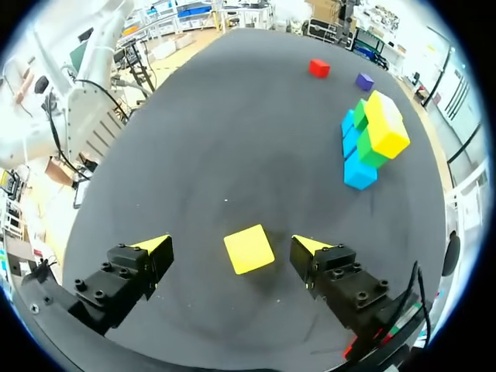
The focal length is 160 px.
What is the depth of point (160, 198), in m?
0.16
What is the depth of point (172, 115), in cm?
21.7
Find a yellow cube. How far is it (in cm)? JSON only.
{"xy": [249, 249], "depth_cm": 10.9}
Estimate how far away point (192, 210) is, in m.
0.16
